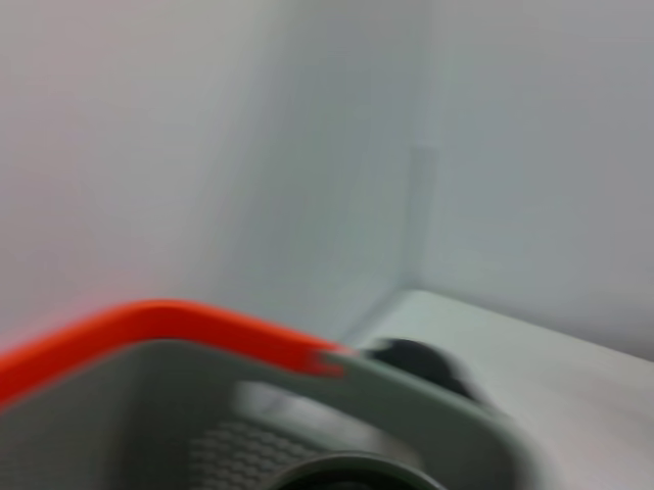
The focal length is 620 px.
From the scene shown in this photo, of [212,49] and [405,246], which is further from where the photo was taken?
[405,246]

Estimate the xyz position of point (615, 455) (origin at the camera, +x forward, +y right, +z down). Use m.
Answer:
(0.610, 0.286, 0.201)

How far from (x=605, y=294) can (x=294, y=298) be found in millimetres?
430

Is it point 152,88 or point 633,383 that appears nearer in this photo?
point 152,88

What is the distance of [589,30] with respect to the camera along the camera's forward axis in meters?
0.721

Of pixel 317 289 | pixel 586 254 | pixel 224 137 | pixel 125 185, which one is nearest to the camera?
pixel 125 185

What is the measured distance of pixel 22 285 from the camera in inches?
13.16

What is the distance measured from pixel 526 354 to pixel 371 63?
39.7 centimetres

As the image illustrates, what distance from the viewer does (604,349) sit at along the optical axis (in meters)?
0.804

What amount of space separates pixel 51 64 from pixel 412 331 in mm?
573

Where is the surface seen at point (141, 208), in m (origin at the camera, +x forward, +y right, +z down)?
(0.403, -0.115, -0.026)

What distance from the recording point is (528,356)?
767 millimetres

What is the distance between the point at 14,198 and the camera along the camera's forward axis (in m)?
0.319

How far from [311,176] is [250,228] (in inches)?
4.36

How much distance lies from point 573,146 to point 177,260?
539mm

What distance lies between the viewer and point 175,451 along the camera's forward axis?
1.368 feet

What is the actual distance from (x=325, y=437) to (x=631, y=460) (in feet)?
1.253

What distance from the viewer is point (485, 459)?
30.2cm

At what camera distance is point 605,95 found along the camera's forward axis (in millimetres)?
736

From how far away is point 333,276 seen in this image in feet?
2.342

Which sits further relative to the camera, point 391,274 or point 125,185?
point 391,274

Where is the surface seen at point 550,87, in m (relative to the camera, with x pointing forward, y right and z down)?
(0.757, 0.277, -0.196)

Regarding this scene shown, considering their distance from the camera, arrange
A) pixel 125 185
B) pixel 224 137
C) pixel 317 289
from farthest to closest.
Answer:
pixel 317 289, pixel 224 137, pixel 125 185
